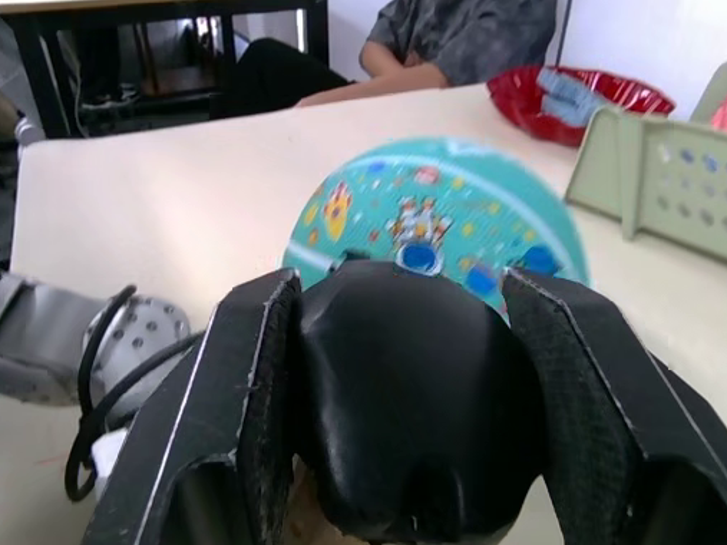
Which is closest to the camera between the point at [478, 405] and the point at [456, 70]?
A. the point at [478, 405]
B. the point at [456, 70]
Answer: A. the point at [478, 405]
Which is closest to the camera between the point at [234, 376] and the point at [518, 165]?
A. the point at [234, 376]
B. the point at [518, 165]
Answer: A. the point at [234, 376]
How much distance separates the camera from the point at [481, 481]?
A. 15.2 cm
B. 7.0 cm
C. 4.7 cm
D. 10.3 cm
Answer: B. 7.0 cm
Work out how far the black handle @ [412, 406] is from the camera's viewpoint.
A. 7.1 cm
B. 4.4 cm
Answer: A. 7.1 cm
